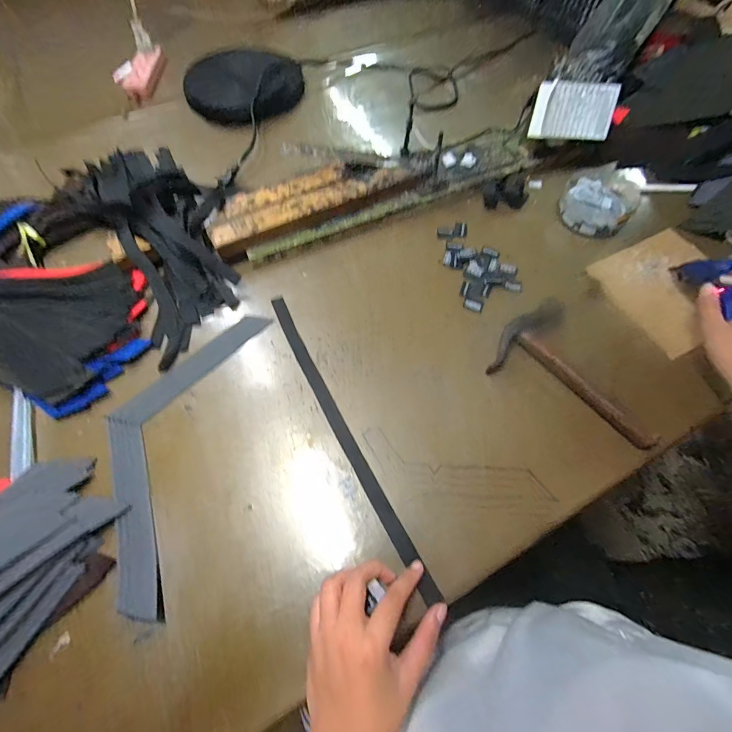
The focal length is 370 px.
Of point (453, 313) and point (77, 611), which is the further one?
point (453, 313)

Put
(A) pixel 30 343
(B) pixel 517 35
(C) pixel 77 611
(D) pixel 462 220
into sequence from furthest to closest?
1. (B) pixel 517 35
2. (D) pixel 462 220
3. (A) pixel 30 343
4. (C) pixel 77 611

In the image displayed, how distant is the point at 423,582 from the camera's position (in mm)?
324

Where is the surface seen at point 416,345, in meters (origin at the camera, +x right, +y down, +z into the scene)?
(0.061, -0.024, 0.439)

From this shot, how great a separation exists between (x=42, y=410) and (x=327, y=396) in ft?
0.979

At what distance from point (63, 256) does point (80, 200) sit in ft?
0.265

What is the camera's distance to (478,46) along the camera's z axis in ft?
3.007

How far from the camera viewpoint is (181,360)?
42.5 cm

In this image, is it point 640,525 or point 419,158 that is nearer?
point 419,158

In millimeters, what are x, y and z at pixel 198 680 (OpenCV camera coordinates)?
(-136, 255, 297)

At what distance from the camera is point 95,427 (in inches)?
15.11

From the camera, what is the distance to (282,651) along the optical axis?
30.7cm

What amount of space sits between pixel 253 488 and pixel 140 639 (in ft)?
0.472

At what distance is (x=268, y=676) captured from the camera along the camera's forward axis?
301mm

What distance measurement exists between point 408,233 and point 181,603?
49.3cm

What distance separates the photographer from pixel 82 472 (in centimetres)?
35.8

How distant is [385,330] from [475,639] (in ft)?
1.088

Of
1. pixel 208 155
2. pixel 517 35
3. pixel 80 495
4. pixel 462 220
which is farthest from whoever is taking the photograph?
pixel 517 35

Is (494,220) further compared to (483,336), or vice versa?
(494,220)

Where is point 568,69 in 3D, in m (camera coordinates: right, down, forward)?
(0.282, -0.414, 0.510)

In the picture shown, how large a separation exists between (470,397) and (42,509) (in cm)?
42.3

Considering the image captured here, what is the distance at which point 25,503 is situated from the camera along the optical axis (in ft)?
1.053

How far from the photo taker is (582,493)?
0.359 metres
